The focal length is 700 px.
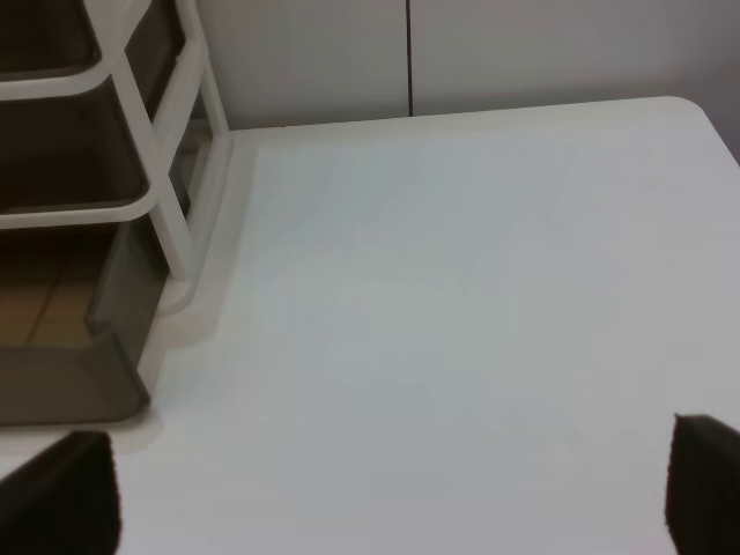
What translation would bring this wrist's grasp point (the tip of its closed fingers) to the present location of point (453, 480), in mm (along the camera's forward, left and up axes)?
(323, -48, -97)

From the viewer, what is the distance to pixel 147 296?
1.691 feet

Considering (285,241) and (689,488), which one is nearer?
(689,488)

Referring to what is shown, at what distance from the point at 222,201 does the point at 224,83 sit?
16.5cm

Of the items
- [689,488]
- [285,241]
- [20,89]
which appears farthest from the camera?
[285,241]

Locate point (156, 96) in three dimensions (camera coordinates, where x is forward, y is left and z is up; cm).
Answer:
(54.9, 16.7, 14.1)

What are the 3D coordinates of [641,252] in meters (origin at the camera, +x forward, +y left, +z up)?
(0.573, -0.217, 0.021)

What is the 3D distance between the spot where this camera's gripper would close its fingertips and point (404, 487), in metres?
0.336

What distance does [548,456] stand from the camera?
1.482 feet

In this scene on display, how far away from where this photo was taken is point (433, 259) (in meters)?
0.575

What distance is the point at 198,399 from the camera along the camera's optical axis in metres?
0.491

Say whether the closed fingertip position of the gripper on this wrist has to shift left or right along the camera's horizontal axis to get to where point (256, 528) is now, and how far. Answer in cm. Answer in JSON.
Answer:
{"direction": "left", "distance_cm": 7.2}

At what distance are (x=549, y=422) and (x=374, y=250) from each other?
7.99 inches

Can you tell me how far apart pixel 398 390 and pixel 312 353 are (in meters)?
0.070

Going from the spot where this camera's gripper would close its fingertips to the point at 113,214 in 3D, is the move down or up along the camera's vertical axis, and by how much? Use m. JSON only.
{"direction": "up", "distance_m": 0.073}

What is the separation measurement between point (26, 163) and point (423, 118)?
386 millimetres

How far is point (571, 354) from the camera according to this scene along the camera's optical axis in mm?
506

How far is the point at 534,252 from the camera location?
577mm

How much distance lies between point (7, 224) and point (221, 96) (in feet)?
1.044

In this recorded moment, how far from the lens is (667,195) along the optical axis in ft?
2.032

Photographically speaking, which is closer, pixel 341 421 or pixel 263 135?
pixel 341 421

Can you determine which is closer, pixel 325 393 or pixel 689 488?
pixel 689 488

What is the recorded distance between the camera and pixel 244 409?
484 mm

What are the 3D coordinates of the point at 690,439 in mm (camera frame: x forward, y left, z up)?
(104, -47, -24)

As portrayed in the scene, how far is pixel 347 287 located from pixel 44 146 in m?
0.235

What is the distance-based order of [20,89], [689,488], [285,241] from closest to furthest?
1. [689,488]
2. [20,89]
3. [285,241]

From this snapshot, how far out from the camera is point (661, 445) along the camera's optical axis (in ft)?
0.359
